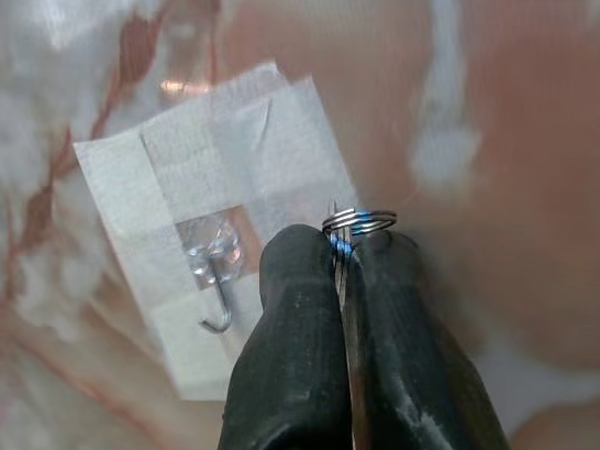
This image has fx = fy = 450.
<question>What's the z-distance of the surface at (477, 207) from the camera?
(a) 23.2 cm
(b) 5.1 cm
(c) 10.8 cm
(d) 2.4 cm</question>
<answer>c</answer>
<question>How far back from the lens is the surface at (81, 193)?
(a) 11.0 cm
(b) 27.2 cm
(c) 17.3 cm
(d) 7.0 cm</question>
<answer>c</answer>
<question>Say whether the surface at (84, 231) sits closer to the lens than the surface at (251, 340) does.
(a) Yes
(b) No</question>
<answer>b</answer>
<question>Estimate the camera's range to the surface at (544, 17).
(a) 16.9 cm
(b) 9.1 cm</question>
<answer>b</answer>
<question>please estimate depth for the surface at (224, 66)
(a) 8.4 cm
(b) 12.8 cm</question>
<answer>b</answer>
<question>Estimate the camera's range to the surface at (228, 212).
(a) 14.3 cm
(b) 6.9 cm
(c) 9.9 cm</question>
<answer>a</answer>
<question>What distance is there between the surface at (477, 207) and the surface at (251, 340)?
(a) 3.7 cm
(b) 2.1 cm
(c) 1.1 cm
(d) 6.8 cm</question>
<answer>d</answer>
